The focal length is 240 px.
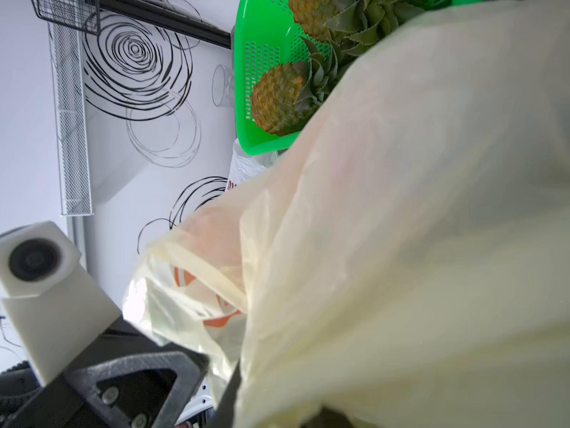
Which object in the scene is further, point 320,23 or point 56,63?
point 56,63

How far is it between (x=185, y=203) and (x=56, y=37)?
1.349 ft

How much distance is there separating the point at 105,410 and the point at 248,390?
111mm

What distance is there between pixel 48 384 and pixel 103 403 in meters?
0.028

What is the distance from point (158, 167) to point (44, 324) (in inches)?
23.12

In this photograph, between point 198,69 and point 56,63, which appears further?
point 198,69

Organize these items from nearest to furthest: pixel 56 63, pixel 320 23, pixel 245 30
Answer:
pixel 320 23 → pixel 245 30 → pixel 56 63

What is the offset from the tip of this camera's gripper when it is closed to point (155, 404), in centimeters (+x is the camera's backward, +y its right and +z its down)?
(-3.7, -7.1, 4.9)

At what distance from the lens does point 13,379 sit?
0.161m

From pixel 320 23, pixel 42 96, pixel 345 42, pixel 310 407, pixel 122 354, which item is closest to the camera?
pixel 310 407

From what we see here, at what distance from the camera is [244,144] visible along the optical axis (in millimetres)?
436

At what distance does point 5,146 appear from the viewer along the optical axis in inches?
18.89

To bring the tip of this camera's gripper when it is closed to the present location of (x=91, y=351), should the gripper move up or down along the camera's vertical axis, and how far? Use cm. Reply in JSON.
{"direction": "down", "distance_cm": 1.8}

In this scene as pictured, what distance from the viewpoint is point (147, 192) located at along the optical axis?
633 millimetres

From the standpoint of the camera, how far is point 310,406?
0.222 ft

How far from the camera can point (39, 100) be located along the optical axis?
506 mm

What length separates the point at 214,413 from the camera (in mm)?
60

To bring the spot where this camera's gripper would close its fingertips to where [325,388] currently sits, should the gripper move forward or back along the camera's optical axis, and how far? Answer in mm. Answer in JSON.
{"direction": "back", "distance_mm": 23}

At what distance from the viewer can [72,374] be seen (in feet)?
0.390

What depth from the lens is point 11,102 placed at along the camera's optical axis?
1.587 feet

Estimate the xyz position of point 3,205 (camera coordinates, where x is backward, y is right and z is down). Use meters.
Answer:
(-0.479, -0.584, -0.016)

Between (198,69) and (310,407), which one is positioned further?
(198,69)

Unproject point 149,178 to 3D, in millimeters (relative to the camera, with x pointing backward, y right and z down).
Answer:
(-636, -368, -90)

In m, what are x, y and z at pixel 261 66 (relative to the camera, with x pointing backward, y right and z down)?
(-0.454, -0.046, -0.263)

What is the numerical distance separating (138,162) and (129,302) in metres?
0.631

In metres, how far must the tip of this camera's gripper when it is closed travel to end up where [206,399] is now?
0.517

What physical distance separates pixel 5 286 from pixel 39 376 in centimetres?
5.0
